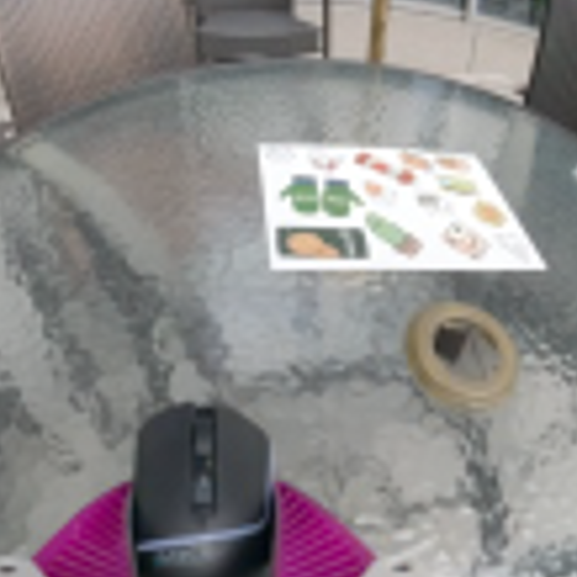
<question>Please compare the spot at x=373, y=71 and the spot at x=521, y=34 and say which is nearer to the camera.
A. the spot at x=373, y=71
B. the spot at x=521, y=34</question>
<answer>A.</answer>
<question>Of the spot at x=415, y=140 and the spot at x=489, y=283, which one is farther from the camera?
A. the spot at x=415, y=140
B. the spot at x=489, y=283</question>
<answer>A.</answer>
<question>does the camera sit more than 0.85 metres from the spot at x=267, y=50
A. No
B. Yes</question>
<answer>B.</answer>
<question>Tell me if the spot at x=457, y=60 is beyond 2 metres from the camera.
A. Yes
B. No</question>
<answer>A.</answer>
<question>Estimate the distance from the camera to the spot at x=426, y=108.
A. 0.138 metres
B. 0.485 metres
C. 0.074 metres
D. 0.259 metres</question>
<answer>B.</answer>
